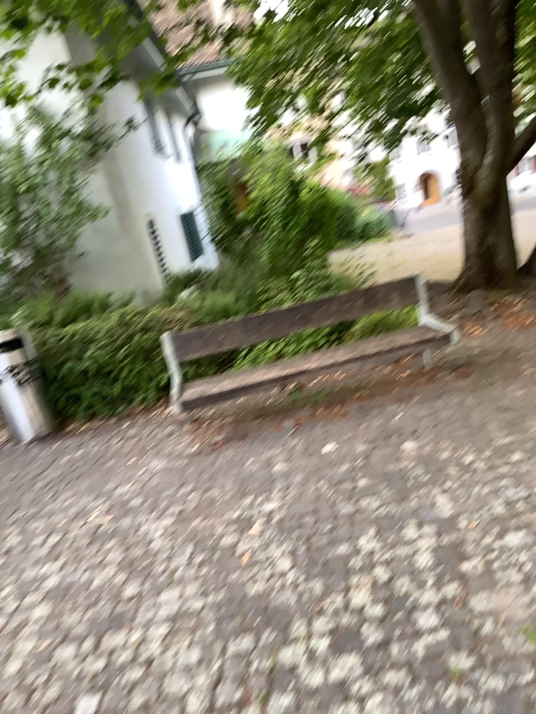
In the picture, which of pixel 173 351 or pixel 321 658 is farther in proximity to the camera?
pixel 173 351

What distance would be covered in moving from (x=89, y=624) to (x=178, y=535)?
0.64m

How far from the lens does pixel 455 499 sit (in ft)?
8.99

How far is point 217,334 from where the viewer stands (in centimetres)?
441

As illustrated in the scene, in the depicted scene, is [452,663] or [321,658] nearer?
[452,663]

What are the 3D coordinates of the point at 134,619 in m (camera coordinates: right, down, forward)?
(-0.54, 1.05, 2.37)

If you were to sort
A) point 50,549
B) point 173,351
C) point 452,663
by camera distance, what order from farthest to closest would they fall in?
point 173,351 > point 50,549 > point 452,663

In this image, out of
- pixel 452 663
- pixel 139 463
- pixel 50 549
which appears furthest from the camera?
pixel 139 463

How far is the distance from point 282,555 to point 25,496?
201 cm

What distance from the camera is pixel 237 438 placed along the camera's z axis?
409 centimetres

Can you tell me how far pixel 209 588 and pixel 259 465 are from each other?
1.16 meters

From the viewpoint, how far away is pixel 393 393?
4391mm

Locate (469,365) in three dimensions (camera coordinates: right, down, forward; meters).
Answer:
(1.54, 0.08, 4.58)

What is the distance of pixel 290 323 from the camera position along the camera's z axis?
4.45 m

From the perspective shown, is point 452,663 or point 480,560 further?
point 480,560

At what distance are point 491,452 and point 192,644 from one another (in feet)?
5.95

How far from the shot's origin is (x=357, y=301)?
4.60 meters

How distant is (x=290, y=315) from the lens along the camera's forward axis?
14.8 ft

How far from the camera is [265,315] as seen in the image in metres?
4.48

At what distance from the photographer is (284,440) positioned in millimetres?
3869

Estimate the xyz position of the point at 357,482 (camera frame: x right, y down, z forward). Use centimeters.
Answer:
(46, 66, 309)

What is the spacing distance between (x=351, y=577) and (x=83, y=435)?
313 cm

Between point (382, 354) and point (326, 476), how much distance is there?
4.09ft
